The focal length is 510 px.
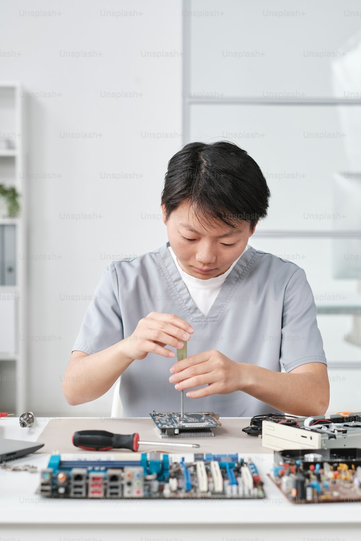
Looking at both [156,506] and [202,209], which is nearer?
[156,506]

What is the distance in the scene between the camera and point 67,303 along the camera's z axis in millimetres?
3443

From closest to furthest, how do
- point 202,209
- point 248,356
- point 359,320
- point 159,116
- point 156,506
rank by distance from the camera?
point 156,506 < point 202,209 < point 248,356 < point 359,320 < point 159,116

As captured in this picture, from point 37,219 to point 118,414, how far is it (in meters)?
2.25

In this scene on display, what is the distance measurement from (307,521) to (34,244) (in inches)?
118

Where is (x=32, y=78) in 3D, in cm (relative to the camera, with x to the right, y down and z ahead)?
(-98, -128, 336)

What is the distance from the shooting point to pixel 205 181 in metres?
1.23

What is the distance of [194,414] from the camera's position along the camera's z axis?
117cm

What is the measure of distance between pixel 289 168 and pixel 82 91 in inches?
58.7

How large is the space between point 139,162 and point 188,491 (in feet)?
9.42

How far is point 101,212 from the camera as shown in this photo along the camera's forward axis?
3.40 m

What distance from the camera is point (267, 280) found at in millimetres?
1533

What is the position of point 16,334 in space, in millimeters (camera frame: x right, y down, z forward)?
(-1038, 408, 3213)

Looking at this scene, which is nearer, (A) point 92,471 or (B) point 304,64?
(A) point 92,471

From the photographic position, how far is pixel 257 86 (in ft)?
9.52

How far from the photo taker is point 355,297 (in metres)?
2.87

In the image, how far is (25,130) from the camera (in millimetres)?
3344

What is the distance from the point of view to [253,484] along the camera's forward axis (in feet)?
2.46

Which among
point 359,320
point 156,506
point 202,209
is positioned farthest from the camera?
point 359,320

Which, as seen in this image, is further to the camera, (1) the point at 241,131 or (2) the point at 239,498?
(1) the point at 241,131

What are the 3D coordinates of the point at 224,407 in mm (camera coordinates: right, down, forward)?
(123, 383, 1420)

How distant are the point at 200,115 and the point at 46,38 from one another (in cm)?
127

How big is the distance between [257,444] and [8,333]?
8.26 feet
